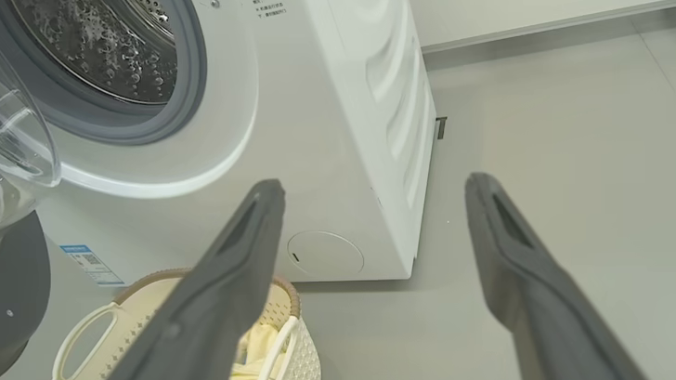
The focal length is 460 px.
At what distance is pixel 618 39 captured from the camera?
96.9cm

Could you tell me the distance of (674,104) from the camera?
2.497ft

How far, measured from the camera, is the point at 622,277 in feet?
1.880

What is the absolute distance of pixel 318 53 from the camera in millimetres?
434

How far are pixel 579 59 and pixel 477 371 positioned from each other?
0.739m

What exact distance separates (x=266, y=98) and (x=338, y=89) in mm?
81

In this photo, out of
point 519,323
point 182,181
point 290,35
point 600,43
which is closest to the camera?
point 519,323

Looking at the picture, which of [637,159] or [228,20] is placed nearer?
[228,20]

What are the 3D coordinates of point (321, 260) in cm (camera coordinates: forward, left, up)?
(66.7, 2.2, -9.7)

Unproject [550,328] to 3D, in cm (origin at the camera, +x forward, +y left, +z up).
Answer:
(7.4, -3.4, -2.2)

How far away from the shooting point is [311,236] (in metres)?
0.635

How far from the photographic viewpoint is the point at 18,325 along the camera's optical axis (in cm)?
42.7

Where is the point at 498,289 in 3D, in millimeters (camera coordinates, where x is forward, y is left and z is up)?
(90, -31, -19)

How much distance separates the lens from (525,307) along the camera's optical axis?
0.259ft

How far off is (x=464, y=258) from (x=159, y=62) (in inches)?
19.65

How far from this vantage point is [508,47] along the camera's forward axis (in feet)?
3.611

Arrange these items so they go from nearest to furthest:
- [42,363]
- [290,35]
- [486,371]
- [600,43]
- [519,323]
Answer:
1. [519,323]
2. [290,35]
3. [486,371]
4. [42,363]
5. [600,43]

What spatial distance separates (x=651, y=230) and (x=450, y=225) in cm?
27.9

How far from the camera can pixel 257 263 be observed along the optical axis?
9.4 centimetres

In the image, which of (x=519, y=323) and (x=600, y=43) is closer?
(x=519, y=323)

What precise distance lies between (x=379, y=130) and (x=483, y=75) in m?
0.598

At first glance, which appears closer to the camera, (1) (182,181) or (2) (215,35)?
(2) (215,35)

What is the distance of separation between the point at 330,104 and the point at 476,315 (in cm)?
33.8
